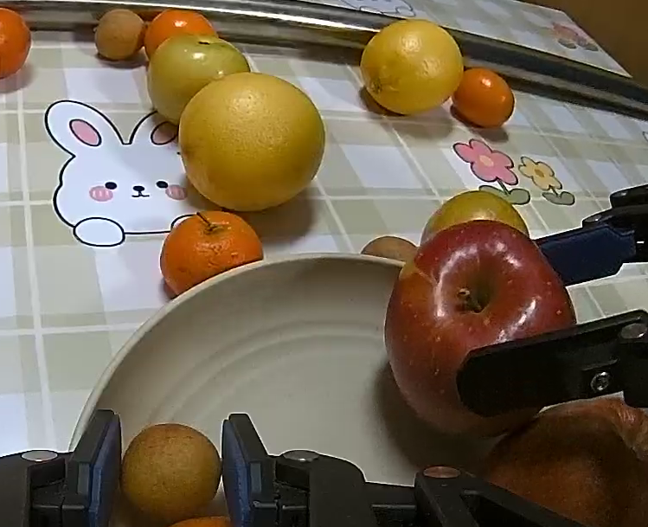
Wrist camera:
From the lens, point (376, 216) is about 29.9 cm away.
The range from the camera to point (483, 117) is 38.4 cm.
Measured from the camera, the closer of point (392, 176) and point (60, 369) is point (60, 369).
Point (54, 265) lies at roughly 21.5 cm from the camera.
